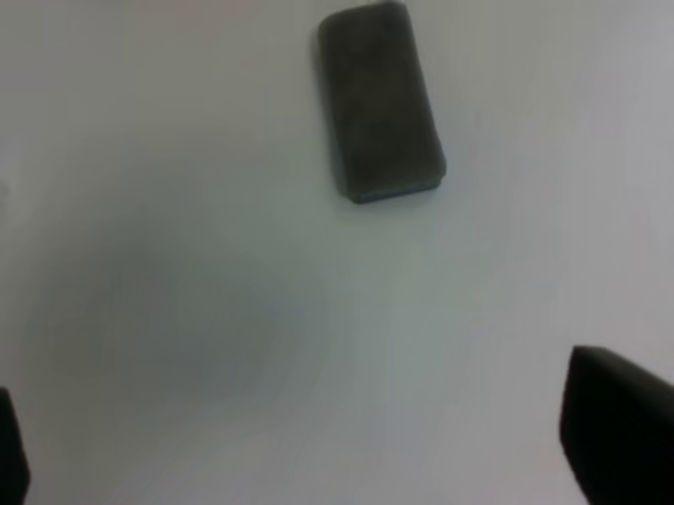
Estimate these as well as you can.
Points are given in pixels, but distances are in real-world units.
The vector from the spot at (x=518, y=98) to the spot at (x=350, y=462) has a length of 22.0 cm.
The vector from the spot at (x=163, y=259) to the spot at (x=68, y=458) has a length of 11.4 cm.
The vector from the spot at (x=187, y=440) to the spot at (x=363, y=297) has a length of 11.8 cm.
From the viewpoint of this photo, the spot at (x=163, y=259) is 35.6 cm away.
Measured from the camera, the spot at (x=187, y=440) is 33.7 cm away.
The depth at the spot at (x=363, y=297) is 34.5 cm.
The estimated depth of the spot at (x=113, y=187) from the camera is 36.7 cm.
